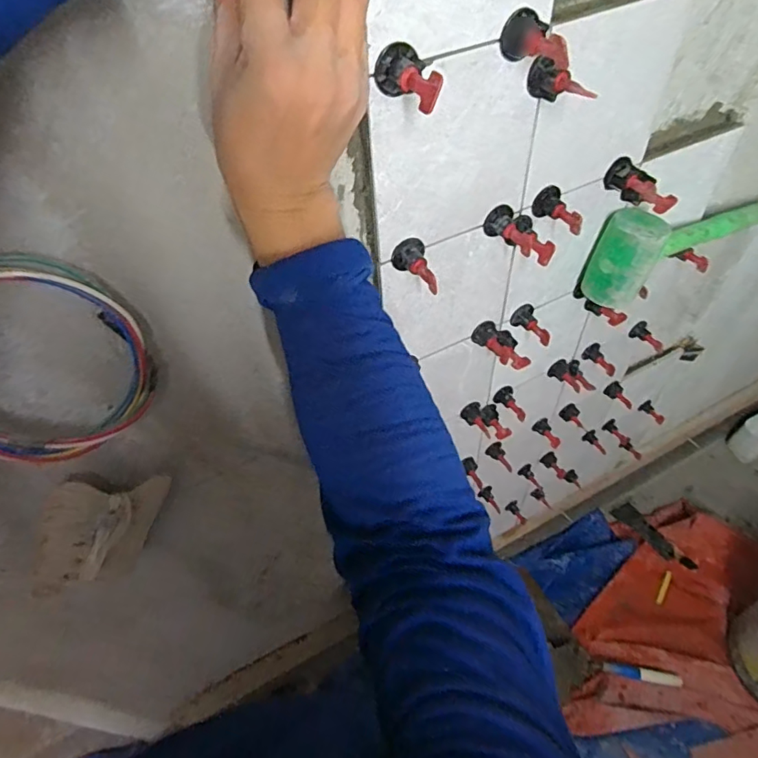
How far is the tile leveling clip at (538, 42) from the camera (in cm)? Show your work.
Edges: (499, 42), (566, 42)
Real size across the line of sight ≈ 4.5 cm
Apparent size = 566 - 499 = 67 px
Focal length ≈ 520 px
Depth = focal length × real size / apparent size = 520 × 4.5 / 67 = 34.9 cm
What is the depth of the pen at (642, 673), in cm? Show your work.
Edges: (602, 666), (683, 682)
Real size across the line of sight ≈ 21.2 cm
Apparent size = √((683 - 602)² + (682 - 666)²) = 83 px
Depth = focal length × real size / apparent size = 520 × 21.2 / 83 = 132.8 cm
